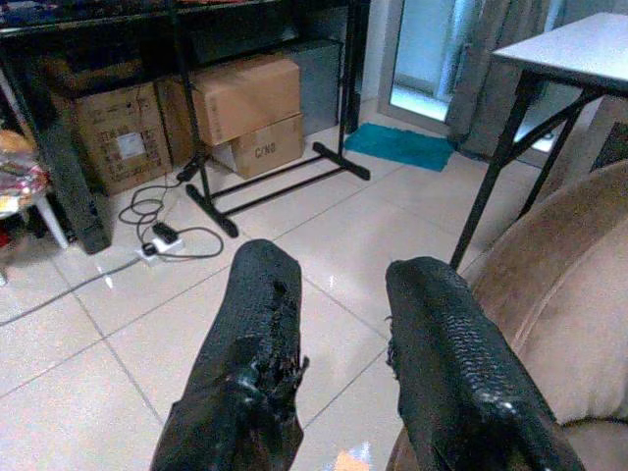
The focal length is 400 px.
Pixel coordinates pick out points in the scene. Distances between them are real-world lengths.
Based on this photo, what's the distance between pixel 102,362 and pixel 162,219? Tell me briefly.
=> Straight-line distance, pixel 102,362 to pixel 162,219: 55.0 cm.
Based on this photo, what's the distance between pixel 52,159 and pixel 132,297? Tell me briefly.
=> Straight-line distance, pixel 52,159 to pixel 132,297: 42.8 cm.
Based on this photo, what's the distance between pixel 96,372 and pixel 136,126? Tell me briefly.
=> Straight-line distance, pixel 96,372 to pixel 136,126: 86.6 cm.
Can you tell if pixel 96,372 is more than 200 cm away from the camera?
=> no
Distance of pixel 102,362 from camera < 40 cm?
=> no
